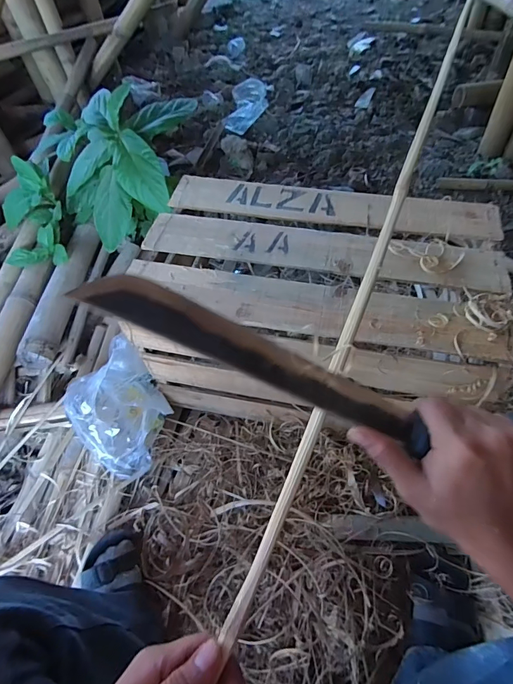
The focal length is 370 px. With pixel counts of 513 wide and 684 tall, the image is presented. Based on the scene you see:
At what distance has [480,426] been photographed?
260 mm

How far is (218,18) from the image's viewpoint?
6.998 feet

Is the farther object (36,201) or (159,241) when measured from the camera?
(36,201)

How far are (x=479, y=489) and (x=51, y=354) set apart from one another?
0.867 m

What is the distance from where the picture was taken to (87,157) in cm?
97.0

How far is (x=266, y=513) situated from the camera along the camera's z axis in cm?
67.5

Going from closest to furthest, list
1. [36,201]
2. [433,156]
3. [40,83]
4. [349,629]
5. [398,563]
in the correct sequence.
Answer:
[349,629], [398,563], [36,201], [433,156], [40,83]

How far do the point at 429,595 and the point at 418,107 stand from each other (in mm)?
1676

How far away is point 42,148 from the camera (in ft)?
3.776

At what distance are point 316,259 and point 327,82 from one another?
62.33 inches

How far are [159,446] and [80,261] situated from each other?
57.7cm

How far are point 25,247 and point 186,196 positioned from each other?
0.584 m

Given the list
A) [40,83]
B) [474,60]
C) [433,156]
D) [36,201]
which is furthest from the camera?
[474,60]

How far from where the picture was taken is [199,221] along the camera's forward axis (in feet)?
2.192

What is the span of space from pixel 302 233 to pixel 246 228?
0.325 feet

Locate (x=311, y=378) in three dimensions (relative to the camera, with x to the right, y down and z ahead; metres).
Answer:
(0.043, 0.028, 0.287)

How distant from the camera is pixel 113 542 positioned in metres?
0.679

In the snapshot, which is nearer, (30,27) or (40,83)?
(30,27)

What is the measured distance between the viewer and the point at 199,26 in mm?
2097

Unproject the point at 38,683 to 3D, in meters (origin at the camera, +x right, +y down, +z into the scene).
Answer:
(-0.176, 0.275, 0.300)

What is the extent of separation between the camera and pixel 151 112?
0.973 metres

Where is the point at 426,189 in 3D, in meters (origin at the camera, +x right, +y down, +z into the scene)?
(0.586, -0.527, 1.279)

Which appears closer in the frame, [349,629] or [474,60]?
[349,629]
